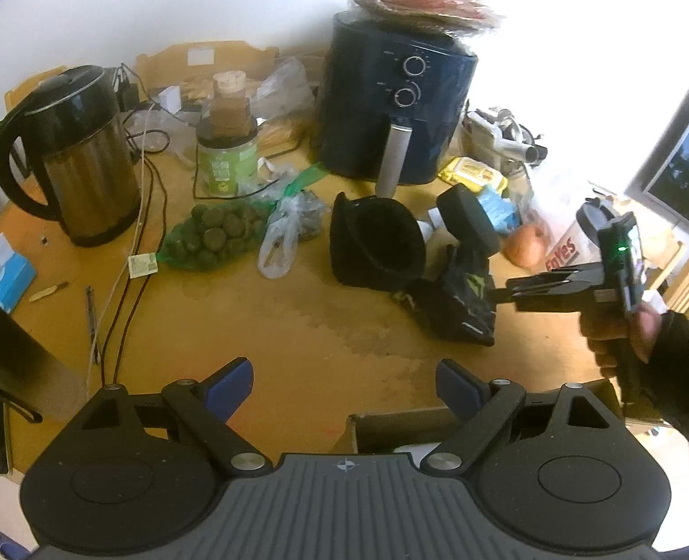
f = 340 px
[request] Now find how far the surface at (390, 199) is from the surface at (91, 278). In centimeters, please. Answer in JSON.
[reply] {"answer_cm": 44.6}
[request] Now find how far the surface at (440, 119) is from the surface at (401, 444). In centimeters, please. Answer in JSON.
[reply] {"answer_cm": 46.7}
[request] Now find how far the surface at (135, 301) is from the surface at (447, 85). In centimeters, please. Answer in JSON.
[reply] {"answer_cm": 53.1}
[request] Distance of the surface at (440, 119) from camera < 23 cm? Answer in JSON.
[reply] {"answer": false}
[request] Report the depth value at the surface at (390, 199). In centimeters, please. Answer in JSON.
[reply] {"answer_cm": 45.1}
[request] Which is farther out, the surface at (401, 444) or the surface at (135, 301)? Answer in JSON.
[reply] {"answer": "surface at (135, 301)"}
